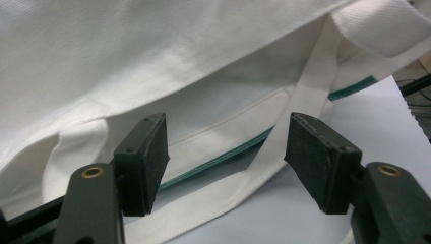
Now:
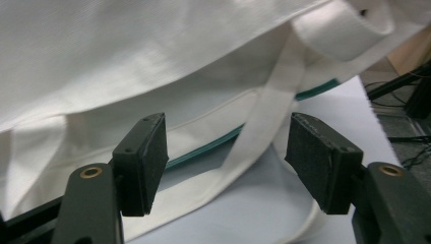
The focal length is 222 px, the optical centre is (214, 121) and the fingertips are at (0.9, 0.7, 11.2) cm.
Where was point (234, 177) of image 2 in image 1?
[263, 180]
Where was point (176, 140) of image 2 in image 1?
[205, 144]
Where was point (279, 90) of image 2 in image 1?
[311, 90]
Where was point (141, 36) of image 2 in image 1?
[170, 32]
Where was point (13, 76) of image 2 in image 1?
[45, 79]
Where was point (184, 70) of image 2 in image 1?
[214, 66]
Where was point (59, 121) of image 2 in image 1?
[102, 124]
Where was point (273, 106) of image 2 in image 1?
[305, 106]
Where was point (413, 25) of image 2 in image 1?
out of view
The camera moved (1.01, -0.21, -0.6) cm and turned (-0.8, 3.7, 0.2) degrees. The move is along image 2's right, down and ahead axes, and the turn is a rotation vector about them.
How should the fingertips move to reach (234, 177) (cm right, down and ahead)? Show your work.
Match in image 1: (263, 180)
Lens distortion: small
With the camera's turn undone = (263, 180) rotated by (0.8, -3.7, -0.2) degrees = (248, 176)
Disparity in x = 248 − 234 = 14 px
Pixels from centre = 248 − 214 = 34 px
Depth = (focal length × move right − pixels from centre × move ahead) / disparity = (222 × 1.01 − 34 × (-0.6)) / 14 = (224.22 − (-20.4)) / 14 = 244.62 / 14 = 17.5 cm
Right of the camera = (x − centre x) × depth / focal length = (234 − 214) × 17.5 / 222 = 1.6 cm
Down from the camera = (y − centre y) × depth / focal length = (177 − 121) × 17.5 / 222 = 4.4 cm
From the fingertips = (right, down, depth) − fingertips = (1.6, 4.4, 17.5) − (0.9, 0.7, 11.2) = (0.7, 3.7, 6.3) cm
Between the fingers? no
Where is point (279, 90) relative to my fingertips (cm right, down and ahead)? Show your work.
Match in image 1: (311, 90)
Lens distortion: small, but the shift is too small to rely on once the turn is undone
Estimated depth ≈ 17.5 cm
Right of the camera = (x − centre x) × depth / focal length = (279 − 214) × 17.5 / 222 = 5.1 cm
Down from the camera = (y − centre y) × depth / focal length = (90 − 121) × 17.5 / 222 = -2.4 cm
From the fingertips = (right, down, depth) − fingertips = (5.1, -2.4, 17.5) − (0.9, 0.7, 11.2) = (4.2, -3.1, 6.3) cm
Between the fingers? no
